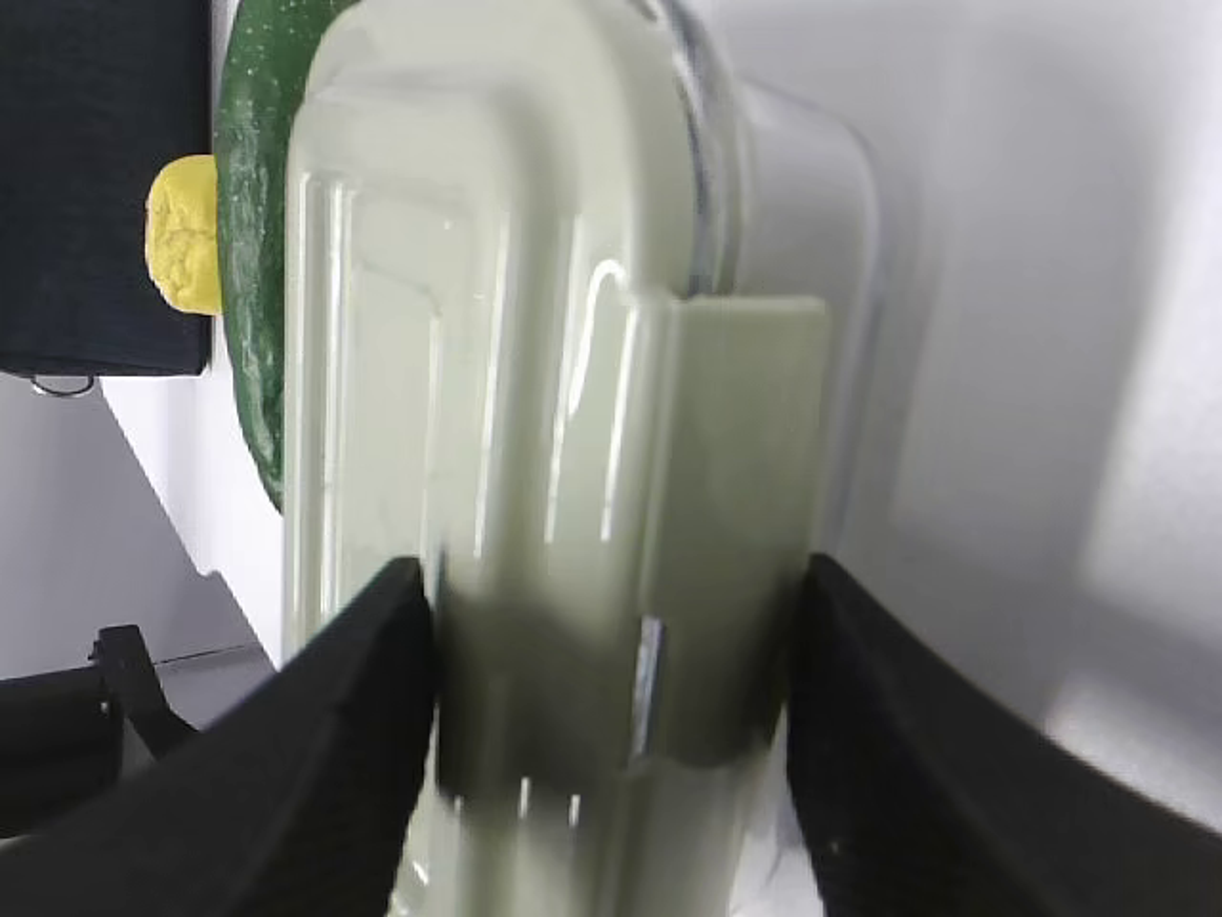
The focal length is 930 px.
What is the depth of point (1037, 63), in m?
0.11
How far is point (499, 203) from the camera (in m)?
0.09
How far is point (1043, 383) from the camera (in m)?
0.12
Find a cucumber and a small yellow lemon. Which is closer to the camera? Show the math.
Cucumber: at (277, 33), depth ≈ 25.3 cm
Small yellow lemon: at (180, 230), depth ≈ 34.9 cm
Depths: 25.3 < 34.9
Closer to the camera: cucumber
